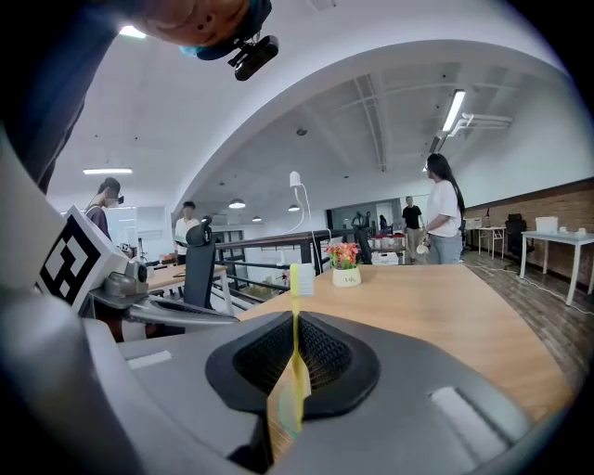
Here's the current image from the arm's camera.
> Can you see whether the point at (343, 144) or the yellow toothbrush near (294, 292) is farther from the camera?
The point at (343, 144)
> The point at (406, 153) — depth (meters)?
3.49 metres
> From where this photo was taken, how far away is the point at (290, 121) (meters)?
2.37 metres
> What distance separates the point at (268, 150) from the camera (meters)?
3.22 metres
> Work out how far the yellow toothbrush near (294, 292) is from the point at (359, 238). (Unit: meters)
1.27 metres
> depth from camera for the point at (316, 112)
(Unit: meters)
2.21 metres
